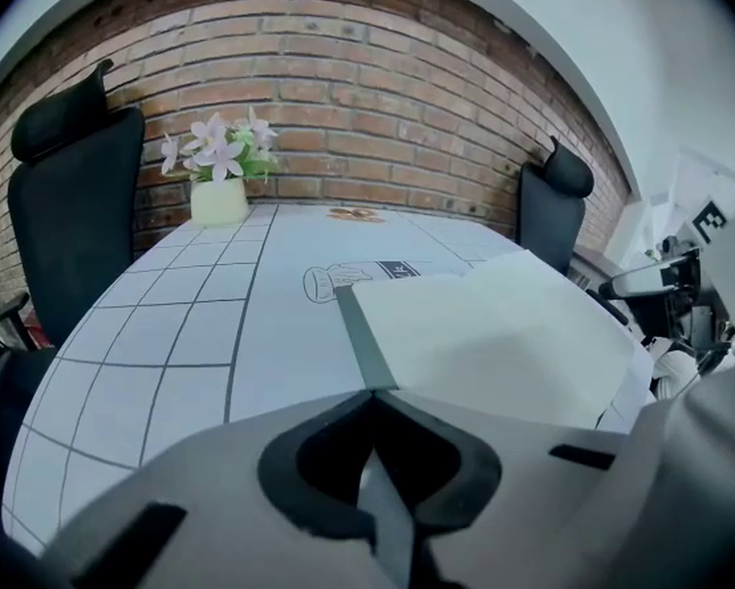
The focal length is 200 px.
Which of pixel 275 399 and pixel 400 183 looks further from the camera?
pixel 400 183

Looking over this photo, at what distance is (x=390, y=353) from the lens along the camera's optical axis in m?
0.14

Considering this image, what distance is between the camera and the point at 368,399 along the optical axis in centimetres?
9.6

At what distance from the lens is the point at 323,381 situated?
0.380 feet

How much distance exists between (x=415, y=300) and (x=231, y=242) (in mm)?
260

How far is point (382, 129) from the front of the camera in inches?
16.72

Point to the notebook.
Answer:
(490, 333)

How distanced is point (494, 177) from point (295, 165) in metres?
0.65

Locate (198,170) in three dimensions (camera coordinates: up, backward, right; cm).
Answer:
(19.0, -22.2, -26.1)

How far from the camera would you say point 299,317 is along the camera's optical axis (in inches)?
6.15

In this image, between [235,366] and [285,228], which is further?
[285,228]

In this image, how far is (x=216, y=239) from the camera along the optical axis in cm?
25.0

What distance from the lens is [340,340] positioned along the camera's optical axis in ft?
0.47

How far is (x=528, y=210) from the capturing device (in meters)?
0.54

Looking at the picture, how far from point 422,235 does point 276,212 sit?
0.991 ft

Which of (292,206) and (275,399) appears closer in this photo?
(275,399)

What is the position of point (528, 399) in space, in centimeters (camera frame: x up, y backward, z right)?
(-8.1, -11.7, 12.2)

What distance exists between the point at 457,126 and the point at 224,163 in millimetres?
603
